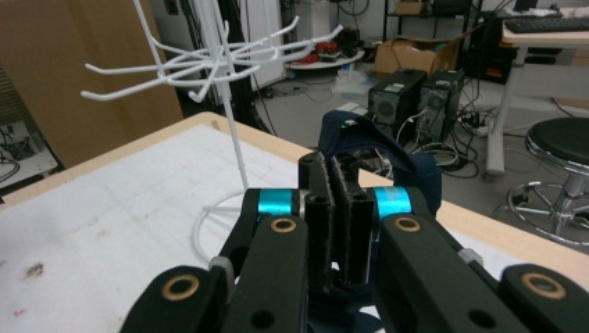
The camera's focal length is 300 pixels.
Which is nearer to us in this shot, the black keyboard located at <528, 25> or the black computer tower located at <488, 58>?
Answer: The black keyboard
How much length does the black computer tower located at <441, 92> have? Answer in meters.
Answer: 0.429 metres
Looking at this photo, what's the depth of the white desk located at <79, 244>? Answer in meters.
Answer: 0.373 metres
